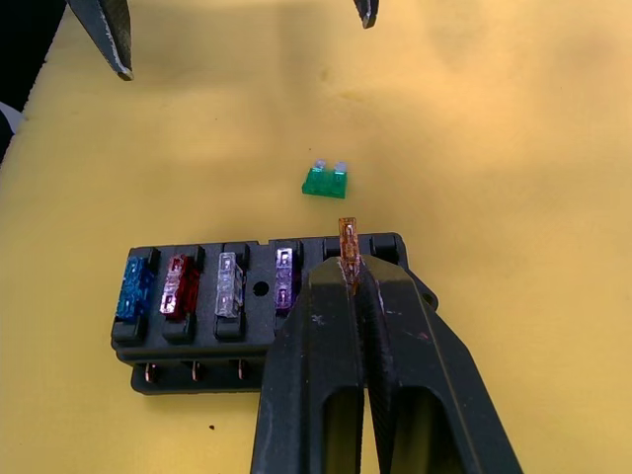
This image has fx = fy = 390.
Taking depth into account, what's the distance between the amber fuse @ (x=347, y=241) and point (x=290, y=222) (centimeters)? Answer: approximately 5.2 centimeters
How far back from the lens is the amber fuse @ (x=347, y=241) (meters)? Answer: approximately 0.107 meters
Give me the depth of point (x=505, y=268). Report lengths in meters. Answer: approximately 0.137 meters
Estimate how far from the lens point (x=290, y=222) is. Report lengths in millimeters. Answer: approximately 155 millimeters
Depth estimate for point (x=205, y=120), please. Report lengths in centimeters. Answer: approximately 18.5 centimeters
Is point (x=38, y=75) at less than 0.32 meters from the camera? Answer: yes
